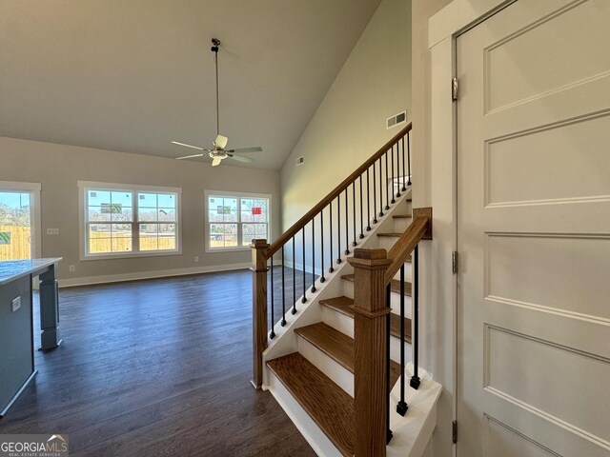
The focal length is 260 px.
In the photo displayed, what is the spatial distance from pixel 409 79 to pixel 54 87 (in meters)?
5.56

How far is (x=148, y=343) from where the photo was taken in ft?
8.72

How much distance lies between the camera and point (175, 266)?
20.6 ft

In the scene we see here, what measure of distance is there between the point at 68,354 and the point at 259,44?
482 centimetres

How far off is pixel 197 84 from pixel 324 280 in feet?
14.1

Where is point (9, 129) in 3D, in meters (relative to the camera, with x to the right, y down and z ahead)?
(-5.29, -1.76, 4.57)

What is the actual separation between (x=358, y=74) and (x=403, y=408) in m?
5.17

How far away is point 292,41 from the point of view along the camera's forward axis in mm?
4328

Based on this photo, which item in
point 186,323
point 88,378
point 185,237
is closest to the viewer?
point 88,378

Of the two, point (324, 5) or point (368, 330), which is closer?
point (368, 330)

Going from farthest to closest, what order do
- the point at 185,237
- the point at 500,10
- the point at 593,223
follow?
the point at 185,237, the point at 500,10, the point at 593,223

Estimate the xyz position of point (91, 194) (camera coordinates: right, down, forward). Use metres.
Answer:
(-4.56, -0.72, 5.45)

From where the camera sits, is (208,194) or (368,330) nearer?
(368,330)

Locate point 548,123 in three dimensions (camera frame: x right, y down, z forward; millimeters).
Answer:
(895, -387, 938)

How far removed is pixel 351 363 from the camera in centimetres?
154

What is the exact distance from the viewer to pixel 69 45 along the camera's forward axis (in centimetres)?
359

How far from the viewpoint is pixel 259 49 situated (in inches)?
168

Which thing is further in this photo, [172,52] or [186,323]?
[172,52]

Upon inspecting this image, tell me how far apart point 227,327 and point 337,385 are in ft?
5.97

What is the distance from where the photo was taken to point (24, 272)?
180cm

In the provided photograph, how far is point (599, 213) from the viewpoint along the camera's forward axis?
831mm

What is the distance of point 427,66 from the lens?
4.31ft

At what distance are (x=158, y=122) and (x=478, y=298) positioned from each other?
19.6 feet
